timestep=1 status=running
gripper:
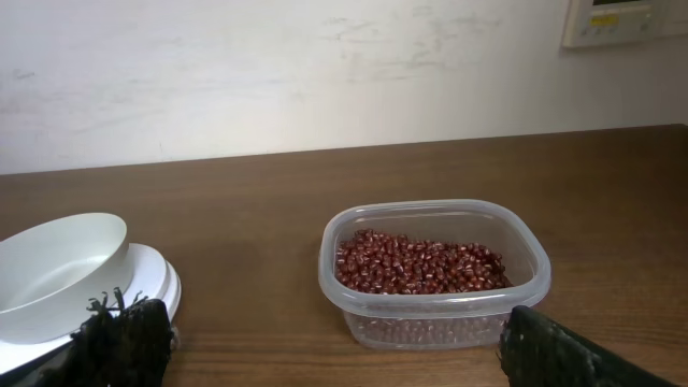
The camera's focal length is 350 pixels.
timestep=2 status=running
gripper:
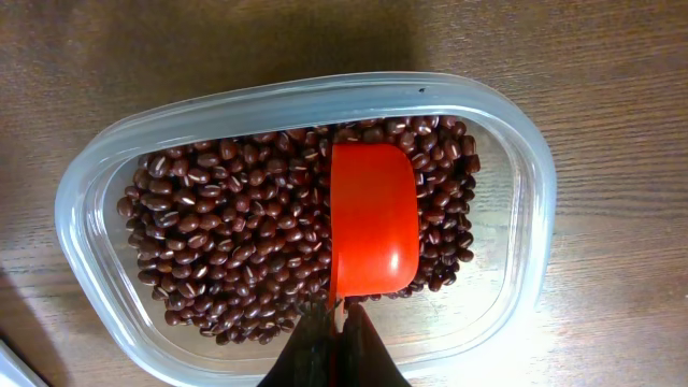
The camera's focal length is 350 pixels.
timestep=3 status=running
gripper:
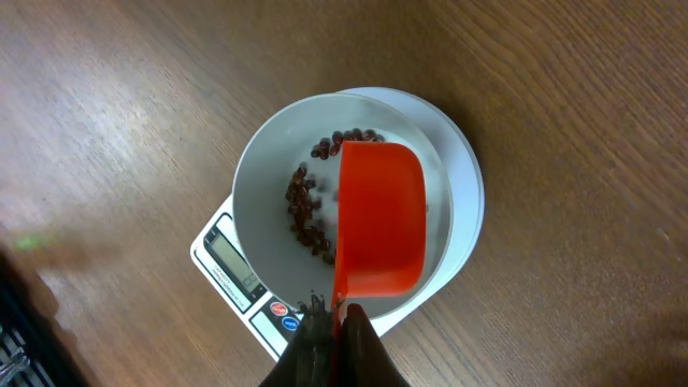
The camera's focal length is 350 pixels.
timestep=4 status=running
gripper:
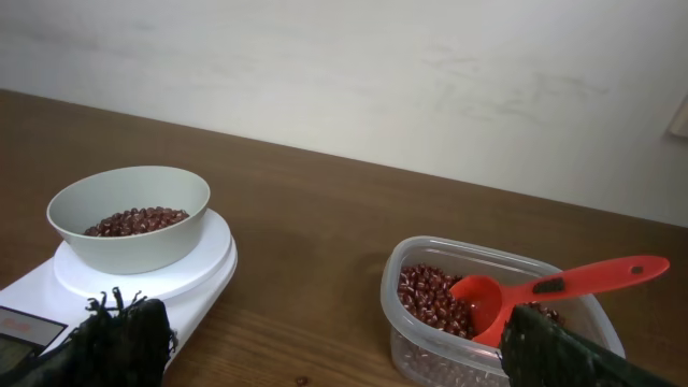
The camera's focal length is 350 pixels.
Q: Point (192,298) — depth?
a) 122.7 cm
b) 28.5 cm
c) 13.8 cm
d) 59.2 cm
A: b)
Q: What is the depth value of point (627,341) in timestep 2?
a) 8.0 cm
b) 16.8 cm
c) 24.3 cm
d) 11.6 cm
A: c)
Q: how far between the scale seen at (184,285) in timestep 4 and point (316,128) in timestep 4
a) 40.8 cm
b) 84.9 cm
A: a)
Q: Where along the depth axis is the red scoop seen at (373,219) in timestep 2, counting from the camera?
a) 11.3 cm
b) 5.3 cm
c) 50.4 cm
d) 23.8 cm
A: a)
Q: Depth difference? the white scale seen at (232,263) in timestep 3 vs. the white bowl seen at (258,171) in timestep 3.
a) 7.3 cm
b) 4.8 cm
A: a)
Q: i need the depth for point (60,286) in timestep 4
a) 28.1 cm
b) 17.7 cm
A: a)
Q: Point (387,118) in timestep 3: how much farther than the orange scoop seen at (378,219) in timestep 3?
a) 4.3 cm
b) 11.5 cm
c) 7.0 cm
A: c)
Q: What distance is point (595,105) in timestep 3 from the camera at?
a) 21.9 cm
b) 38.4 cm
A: a)
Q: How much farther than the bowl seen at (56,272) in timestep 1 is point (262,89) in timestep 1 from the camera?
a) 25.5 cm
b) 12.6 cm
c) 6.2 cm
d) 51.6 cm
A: a)
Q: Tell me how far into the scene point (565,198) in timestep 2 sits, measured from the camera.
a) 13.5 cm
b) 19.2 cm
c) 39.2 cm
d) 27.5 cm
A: b)
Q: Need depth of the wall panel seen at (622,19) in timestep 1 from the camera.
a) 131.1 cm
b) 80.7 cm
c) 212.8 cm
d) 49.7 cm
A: d)
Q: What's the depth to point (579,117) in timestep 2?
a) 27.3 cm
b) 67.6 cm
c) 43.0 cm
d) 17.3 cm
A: d)
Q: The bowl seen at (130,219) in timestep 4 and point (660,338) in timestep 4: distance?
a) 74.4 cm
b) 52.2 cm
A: b)
